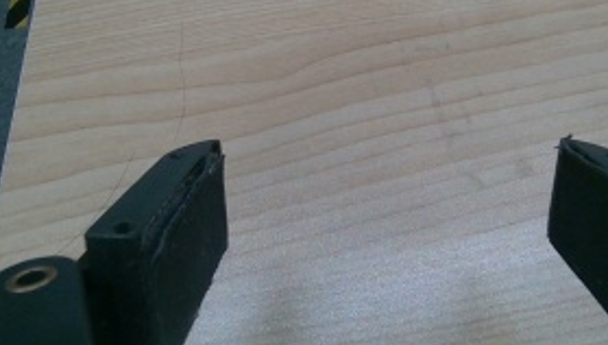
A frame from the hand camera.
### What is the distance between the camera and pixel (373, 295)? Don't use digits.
fifteen centimetres

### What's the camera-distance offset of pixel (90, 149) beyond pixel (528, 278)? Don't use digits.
four centimetres

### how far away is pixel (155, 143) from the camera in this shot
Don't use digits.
eighteen centimetres

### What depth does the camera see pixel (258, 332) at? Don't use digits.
fifteen centimetres

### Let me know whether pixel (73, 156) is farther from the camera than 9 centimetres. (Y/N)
Y

